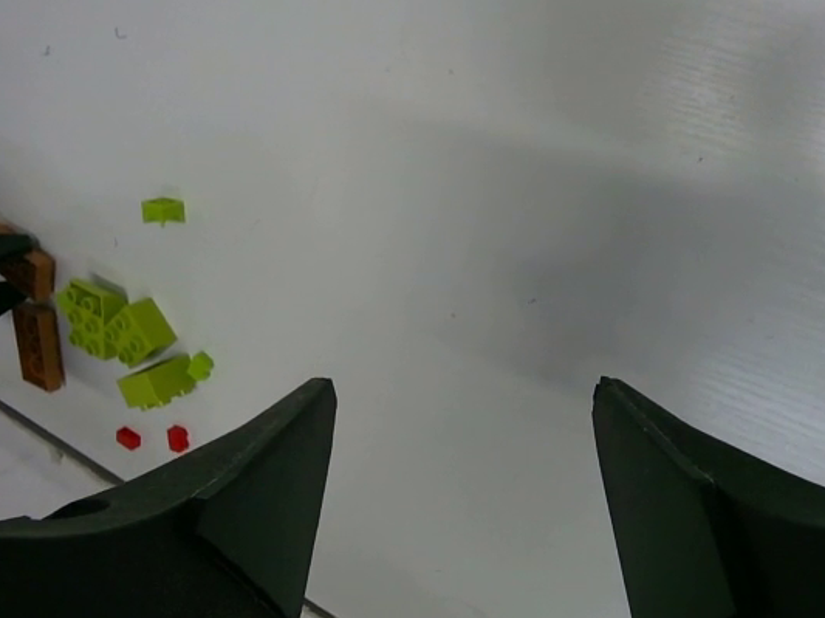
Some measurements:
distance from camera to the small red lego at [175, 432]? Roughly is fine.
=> ~16 in
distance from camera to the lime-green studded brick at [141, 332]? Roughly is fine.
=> ~14 in
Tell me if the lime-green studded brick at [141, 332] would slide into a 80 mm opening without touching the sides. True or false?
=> true
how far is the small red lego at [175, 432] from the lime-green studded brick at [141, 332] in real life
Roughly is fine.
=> ~3 in
